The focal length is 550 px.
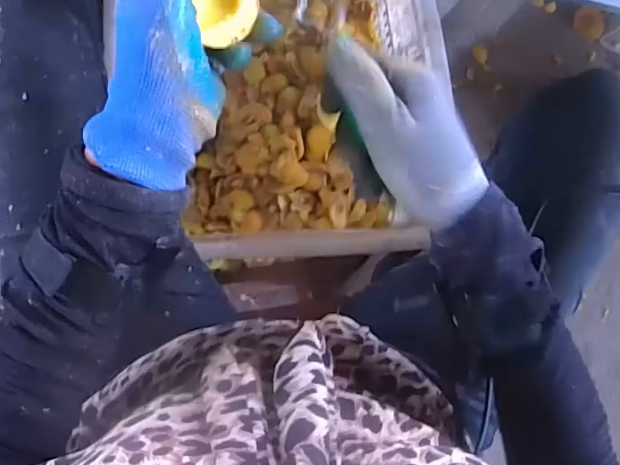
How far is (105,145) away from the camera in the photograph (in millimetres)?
243

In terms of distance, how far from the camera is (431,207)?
0.935 feet

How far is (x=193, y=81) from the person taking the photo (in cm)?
25.5

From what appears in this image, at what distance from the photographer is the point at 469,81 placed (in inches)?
32.92

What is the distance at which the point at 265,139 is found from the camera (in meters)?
0.662

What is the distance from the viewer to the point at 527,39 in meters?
0.862

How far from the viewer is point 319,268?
0.789 metres

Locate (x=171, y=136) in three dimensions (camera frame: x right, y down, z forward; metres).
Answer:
(-0.066, -0.046, 0.255)

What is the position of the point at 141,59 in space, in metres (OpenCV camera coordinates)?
(-0.077, -0.081, 0.239)

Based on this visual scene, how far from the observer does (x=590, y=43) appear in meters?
0.863

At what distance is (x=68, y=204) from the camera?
25.1 centimetres

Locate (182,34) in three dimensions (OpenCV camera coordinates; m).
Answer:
(-0.058, -0.094, 0.244)
